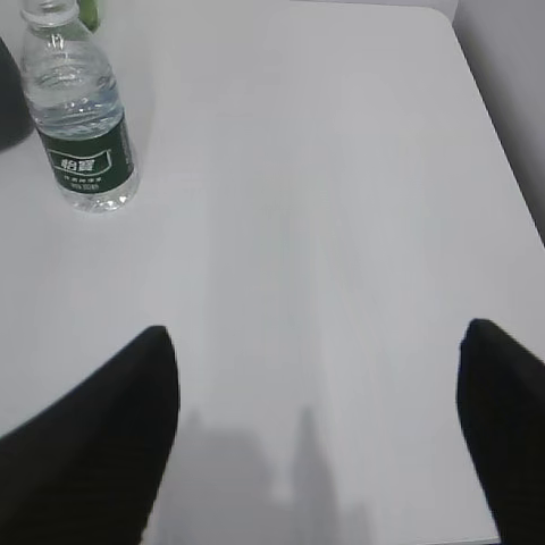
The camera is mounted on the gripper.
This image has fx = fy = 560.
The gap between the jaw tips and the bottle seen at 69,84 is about 29.2 cm.
